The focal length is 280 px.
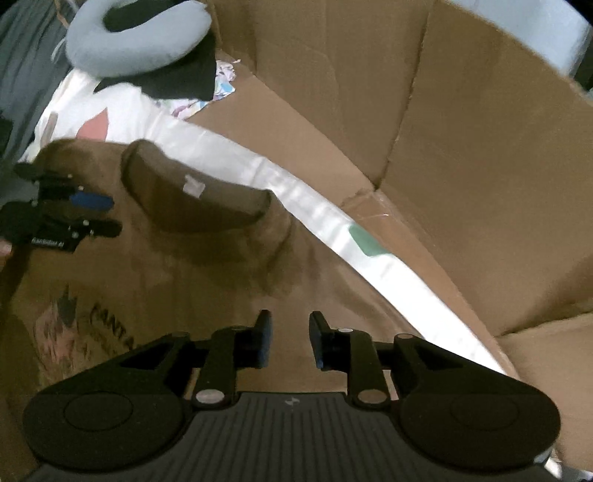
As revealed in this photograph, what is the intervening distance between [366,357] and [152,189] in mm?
284

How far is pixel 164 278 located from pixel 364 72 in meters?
0.26

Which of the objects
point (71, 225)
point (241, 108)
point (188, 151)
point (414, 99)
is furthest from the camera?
point (241, 108)

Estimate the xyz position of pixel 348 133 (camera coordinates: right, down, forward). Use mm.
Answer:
(60, -133, 282)

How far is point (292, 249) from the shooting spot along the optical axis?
0.791 ft

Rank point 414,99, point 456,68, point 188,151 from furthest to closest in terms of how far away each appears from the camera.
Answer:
point 188,151
point 414,99
point 456,68

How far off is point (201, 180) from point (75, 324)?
8.44 inches

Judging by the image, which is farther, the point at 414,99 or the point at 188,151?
the point at 188,151

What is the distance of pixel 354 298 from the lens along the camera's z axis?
0.22 meters

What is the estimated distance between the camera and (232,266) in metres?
0.24

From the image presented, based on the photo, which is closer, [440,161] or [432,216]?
[440,161]

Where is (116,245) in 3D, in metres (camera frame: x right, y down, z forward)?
(-0.190, -0.009, 0.251)

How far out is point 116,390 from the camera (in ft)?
0.16

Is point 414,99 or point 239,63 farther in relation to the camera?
point 239,63

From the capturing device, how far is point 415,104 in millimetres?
179

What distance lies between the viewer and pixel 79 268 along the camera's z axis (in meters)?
0.24

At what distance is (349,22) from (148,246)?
0.28 metres

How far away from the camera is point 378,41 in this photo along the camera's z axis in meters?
0.17

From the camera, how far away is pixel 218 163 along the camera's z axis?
283 millimetres

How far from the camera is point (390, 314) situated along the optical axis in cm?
21.5

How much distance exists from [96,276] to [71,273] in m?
0.04

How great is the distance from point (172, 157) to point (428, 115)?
27.1 centimetres

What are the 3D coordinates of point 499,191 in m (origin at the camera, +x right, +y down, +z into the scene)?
(0.144, -0.043, 0.152)
